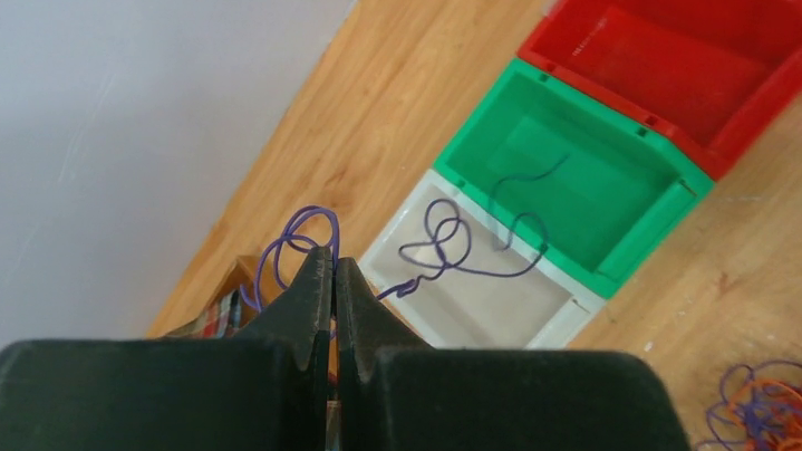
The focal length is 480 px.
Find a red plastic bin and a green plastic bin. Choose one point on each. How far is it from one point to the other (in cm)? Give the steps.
Red plastic bin: at (668, 34), depth ~ 42.4 cm
Green plastic bin: at (622, 188), depth ~ 42.5 cm
Difference in the image plane ~ 14.4 cm
Depth difference = 42.5 - 42.4 = 0.1 cm
Straight-line distance = sqrt(difference in the image plane**2 + depth difference**2) = sqrt(14.4**2 + 0.1**2) = 14.4 cm
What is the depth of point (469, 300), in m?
0.486
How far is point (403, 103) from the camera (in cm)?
56.7
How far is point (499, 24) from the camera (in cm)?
51.6
